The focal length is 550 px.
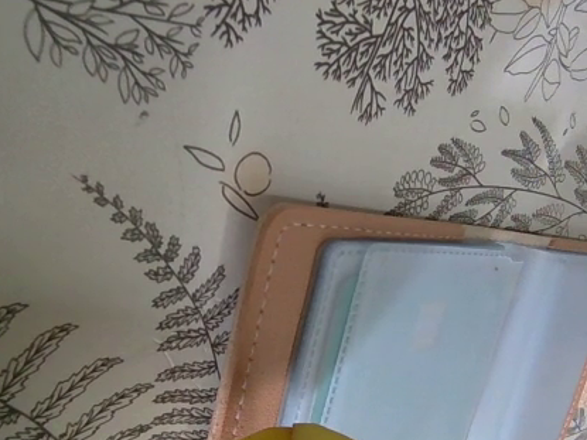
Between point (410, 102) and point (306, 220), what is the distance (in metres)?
0.035

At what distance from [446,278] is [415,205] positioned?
0.017 metres

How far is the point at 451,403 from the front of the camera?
135 mm

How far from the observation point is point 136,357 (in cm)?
8.6

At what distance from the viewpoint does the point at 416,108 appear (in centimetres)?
11.3

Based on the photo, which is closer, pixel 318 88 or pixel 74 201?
pixel 74 201

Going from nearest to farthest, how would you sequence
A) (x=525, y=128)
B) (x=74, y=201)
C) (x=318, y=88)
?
1. (x=74, y=201)
2. (x=318, y=88)
3. (x=525, y=128)

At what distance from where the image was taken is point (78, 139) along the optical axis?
73mm

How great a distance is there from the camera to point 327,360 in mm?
103

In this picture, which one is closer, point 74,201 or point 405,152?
point 74,201

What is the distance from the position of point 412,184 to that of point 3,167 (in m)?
0.079

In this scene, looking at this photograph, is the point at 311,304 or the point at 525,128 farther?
the point at 525,128

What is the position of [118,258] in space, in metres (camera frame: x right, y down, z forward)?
(-0.026, 0.006, 0.080)

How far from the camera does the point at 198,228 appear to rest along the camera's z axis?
0.287ft

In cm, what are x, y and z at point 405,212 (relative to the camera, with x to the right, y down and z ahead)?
(2.4, -0.1, 11.9)

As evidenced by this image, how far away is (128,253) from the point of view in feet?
0.265

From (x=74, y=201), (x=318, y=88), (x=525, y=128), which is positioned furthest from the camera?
(x=525, y=128)

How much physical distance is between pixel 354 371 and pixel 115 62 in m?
0.071

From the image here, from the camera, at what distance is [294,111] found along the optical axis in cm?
9.4

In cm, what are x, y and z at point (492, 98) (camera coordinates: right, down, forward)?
(4.6, -2.8, 12.8)

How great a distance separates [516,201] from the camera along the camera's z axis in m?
0.147

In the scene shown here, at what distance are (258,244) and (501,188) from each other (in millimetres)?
76

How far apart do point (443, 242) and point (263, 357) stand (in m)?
0.050
